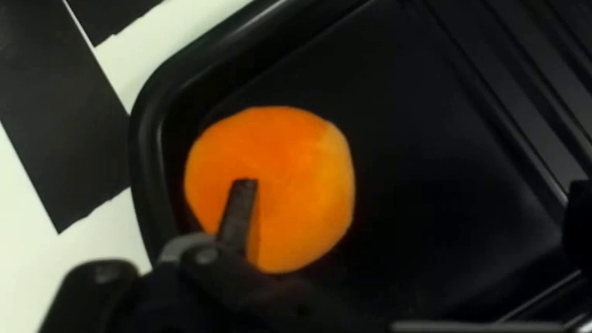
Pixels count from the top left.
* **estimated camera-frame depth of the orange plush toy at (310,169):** 17.5 cm
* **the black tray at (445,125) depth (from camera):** 20.7 cm
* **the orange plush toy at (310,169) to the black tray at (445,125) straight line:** 6.2 cm
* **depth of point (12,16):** 24.3 cm
